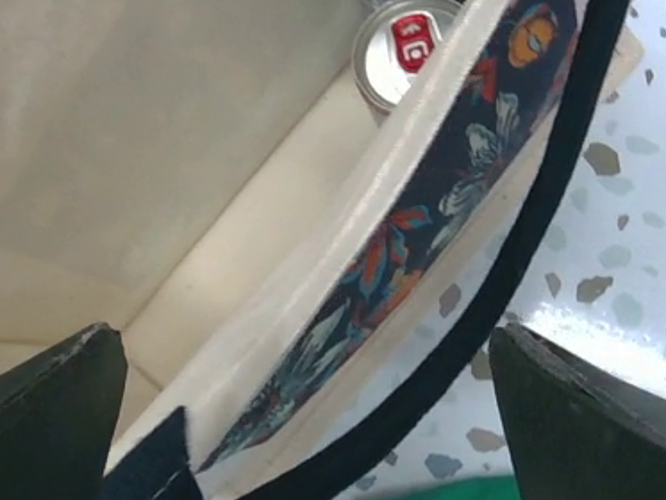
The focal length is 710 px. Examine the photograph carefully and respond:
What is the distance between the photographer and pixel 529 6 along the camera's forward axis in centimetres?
17.4

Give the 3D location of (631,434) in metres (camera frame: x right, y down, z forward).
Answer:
(0.037, 0.023, 0.088)

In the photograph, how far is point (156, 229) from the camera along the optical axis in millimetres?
397

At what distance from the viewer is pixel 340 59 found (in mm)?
418

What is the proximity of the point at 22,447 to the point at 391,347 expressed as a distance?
0.29m

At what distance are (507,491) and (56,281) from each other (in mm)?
248

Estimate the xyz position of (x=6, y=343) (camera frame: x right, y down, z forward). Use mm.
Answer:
(-155, 44, 327)

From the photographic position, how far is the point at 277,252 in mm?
414

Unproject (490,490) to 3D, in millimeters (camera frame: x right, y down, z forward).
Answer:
(78, 120, 351)

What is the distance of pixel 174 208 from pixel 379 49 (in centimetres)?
16.7

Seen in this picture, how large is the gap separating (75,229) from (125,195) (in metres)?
0.03

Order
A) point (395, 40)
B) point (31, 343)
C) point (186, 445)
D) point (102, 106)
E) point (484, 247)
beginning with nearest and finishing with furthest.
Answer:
point (186, 445)
point (395, 40)
point (102, 106)
point (31, 343)
point (484, 247)

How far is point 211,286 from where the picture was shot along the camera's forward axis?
422 millimetres

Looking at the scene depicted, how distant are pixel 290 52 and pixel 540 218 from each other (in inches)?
7.54

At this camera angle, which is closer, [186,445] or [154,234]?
[186,445]

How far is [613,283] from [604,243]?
2.1 cm

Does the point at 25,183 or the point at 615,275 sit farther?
the point at 615,275

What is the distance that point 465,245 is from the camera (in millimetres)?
380

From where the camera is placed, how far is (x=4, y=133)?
10.75 inches

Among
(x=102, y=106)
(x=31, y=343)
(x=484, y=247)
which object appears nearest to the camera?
(x=102, y=106)

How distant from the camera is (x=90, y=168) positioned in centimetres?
32.8

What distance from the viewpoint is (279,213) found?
42.0 centimetres

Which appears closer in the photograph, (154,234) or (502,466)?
(502,466)
